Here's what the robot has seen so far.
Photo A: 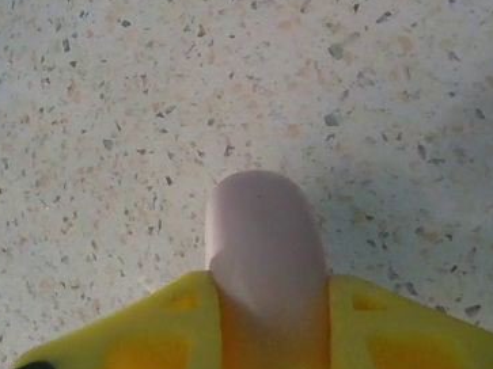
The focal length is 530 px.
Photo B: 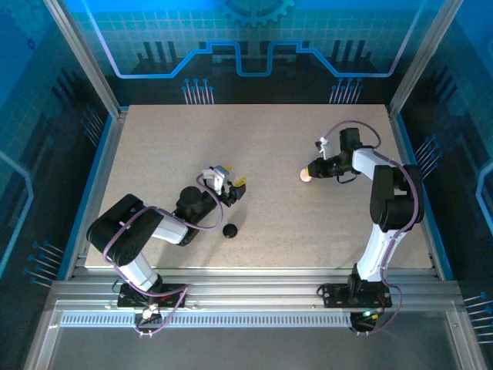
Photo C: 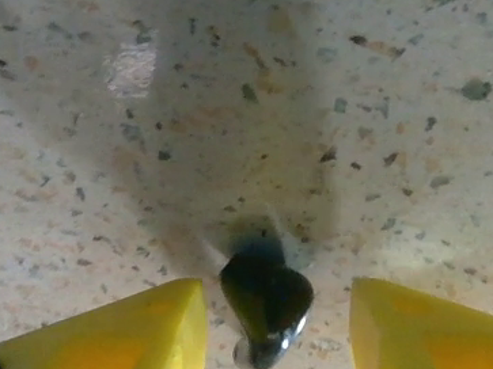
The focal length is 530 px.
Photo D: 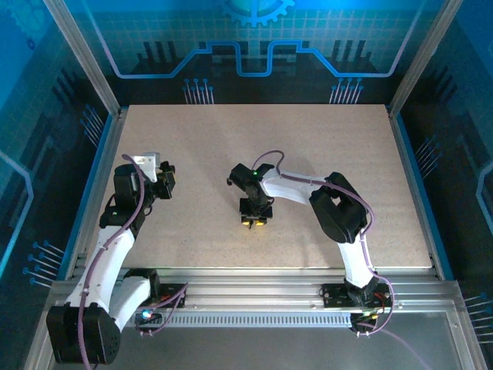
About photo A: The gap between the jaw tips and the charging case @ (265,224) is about 0.6 inches.
